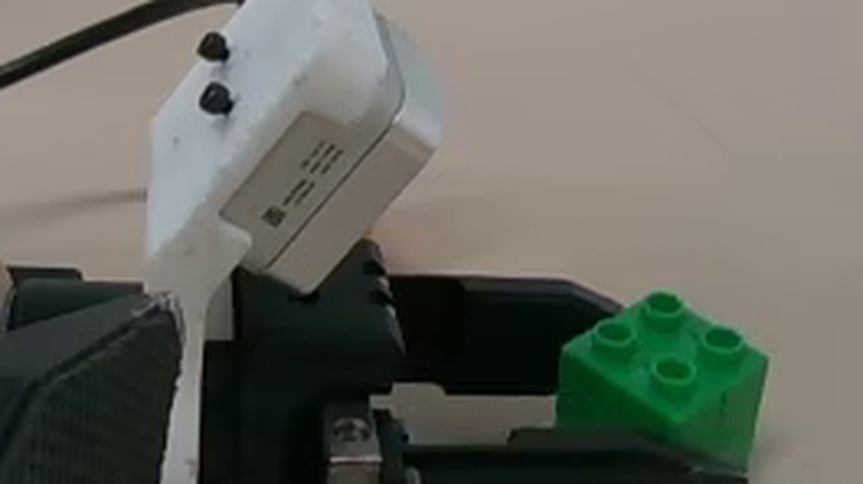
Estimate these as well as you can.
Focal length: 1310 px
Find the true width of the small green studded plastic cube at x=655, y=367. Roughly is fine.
4 cm
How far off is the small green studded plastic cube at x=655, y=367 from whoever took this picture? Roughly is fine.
25 cm
